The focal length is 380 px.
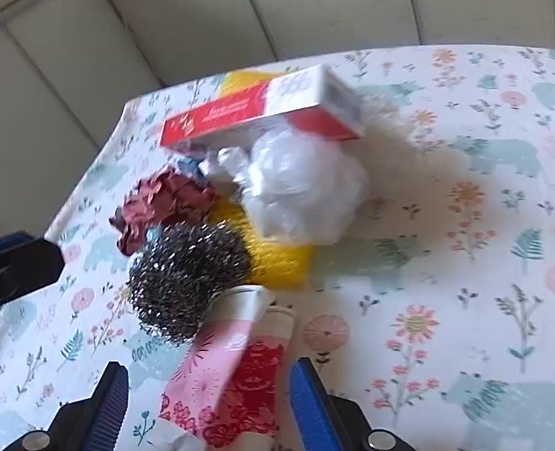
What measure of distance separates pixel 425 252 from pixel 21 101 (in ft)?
2.63

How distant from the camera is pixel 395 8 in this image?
794mm

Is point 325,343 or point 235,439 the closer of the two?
point 235,439

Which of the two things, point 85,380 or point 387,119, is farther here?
point 387,119

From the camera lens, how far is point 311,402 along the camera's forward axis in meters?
0.10

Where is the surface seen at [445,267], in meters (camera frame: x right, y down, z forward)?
(0.089, 0.019, 0.184)

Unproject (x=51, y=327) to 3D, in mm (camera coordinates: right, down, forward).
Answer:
(-166, 73, 236)

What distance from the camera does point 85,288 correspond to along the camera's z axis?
255 mm

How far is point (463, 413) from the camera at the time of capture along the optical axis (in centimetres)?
13.3

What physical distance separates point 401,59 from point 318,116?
20.0 cm

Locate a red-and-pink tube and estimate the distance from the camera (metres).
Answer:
[231, 386], 0.139 metres

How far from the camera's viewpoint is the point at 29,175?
65.9cm

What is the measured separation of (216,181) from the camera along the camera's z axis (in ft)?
0.77

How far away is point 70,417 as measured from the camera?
0.07 meters

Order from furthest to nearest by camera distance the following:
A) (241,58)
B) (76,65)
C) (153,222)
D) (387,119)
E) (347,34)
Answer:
(241,58) → (347,34) → (76,65) → (387,119) → (153,222)

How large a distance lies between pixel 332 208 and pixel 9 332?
269 millimetres

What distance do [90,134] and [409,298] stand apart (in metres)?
0.87

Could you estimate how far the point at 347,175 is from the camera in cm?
19.2
